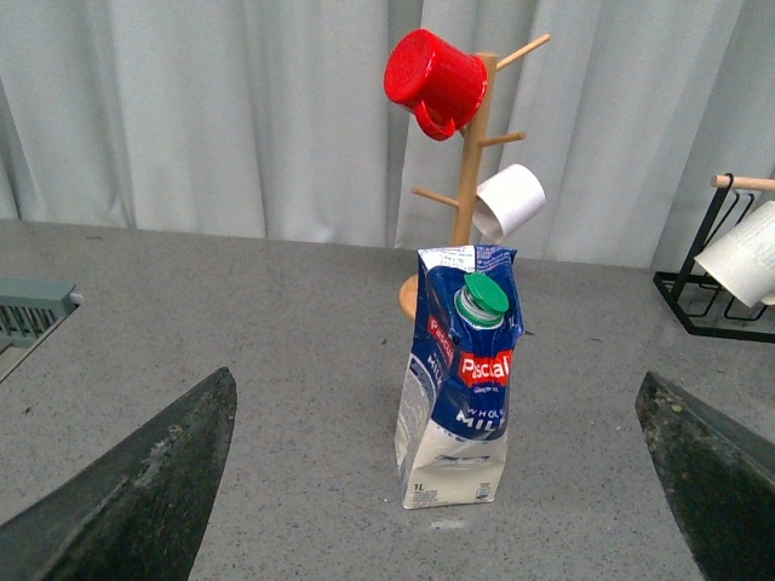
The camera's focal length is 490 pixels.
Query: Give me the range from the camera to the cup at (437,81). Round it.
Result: It's about 41 cm away.
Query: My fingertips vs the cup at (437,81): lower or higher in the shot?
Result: The fingertips are lower in the shot.
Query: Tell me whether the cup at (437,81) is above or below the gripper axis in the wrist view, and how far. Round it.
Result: Just 2 cm up.
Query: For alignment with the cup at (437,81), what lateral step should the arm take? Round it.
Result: 3 cm right to line up with the cup at (437,81).
